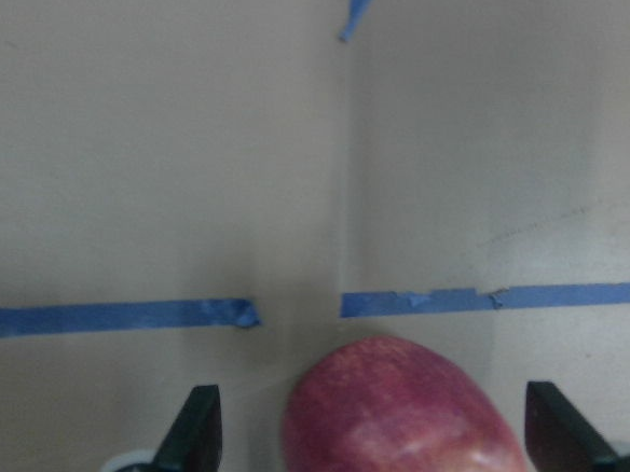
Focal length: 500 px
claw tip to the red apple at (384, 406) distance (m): 0.008
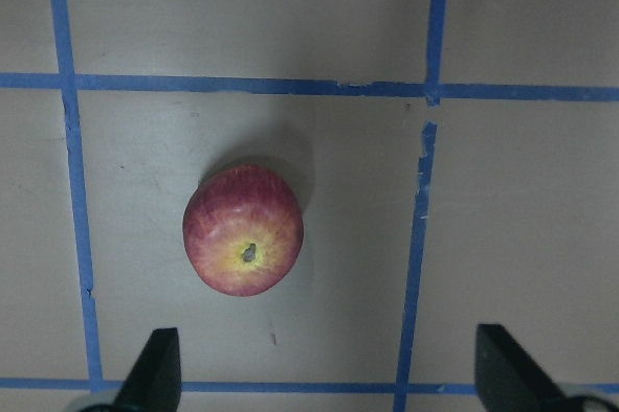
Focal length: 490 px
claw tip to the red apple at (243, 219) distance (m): 0.126
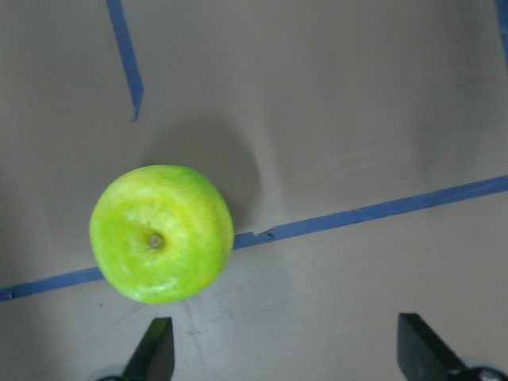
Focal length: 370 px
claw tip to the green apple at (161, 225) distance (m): 0.085
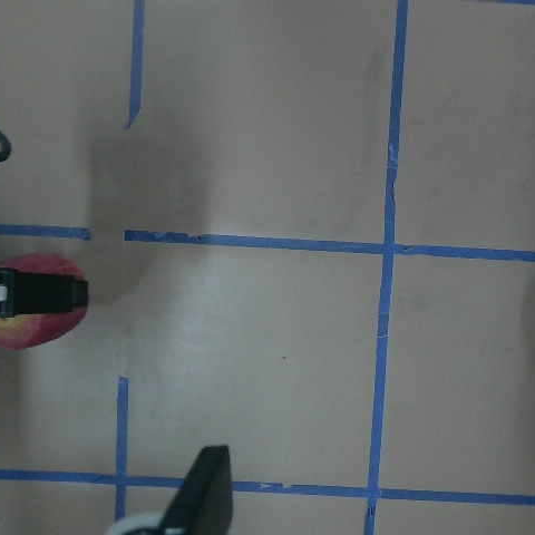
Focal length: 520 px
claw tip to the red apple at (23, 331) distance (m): 0.349
